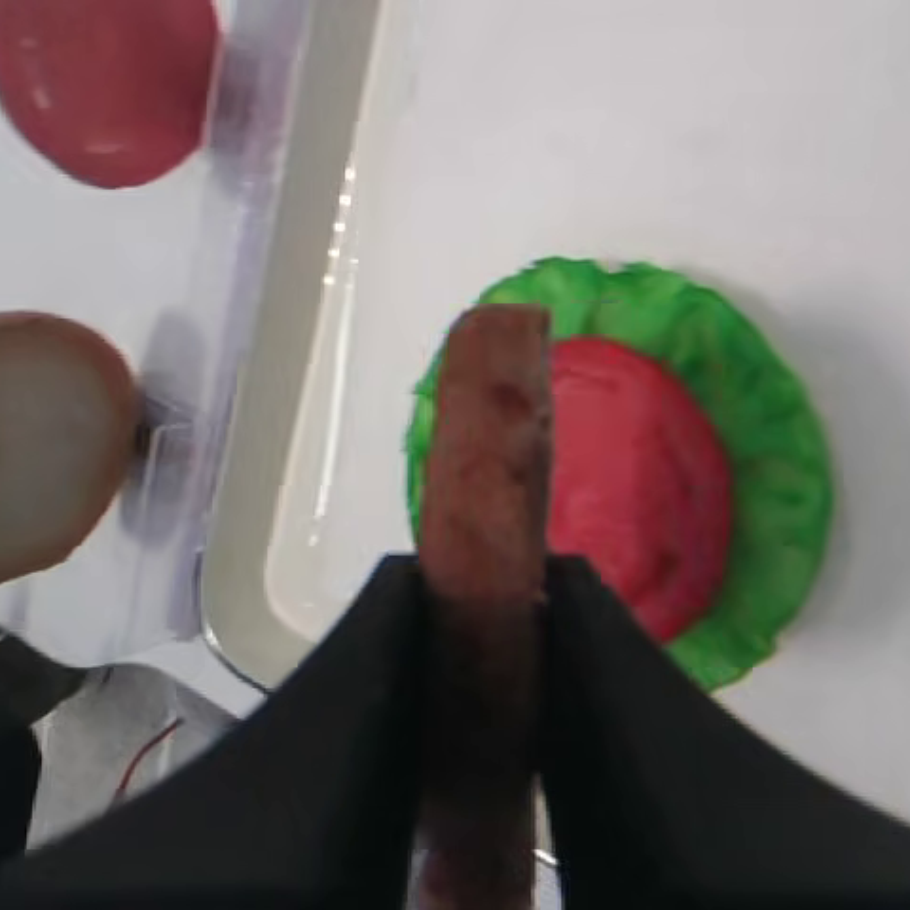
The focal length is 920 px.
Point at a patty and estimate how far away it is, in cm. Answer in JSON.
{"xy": [484, 571], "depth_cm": 10.2}
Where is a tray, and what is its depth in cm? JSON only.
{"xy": [300, 476], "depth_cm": 32.9}
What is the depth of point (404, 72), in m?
0.288
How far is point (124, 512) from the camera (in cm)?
36.8
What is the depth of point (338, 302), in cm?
31.2
